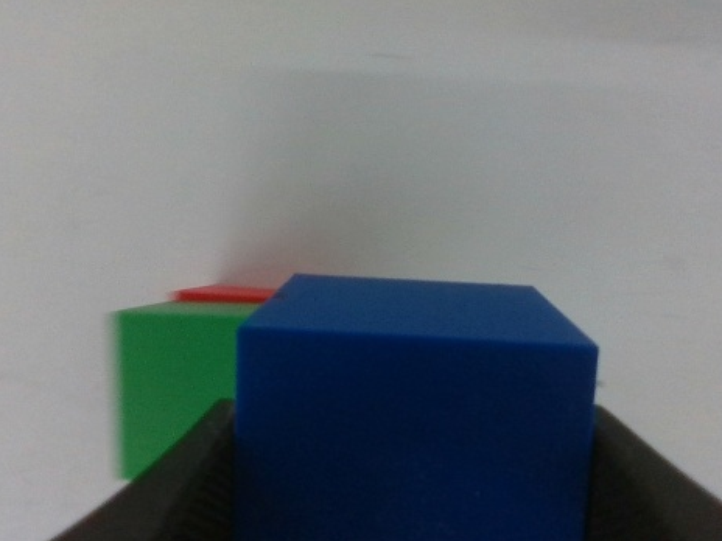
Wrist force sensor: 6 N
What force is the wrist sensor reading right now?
6 N

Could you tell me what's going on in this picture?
A blue block is close to the camera between dark gripper fingers, with a green block and a bit of something red behind it on a pale surface.

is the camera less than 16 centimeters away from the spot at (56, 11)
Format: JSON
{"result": false}

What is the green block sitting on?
A pale, whitish surface

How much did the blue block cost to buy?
I can't tell the blue block's price from a photo.

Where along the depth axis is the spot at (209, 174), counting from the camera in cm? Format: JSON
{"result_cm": 30.0}

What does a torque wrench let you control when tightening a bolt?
How much torque is applied

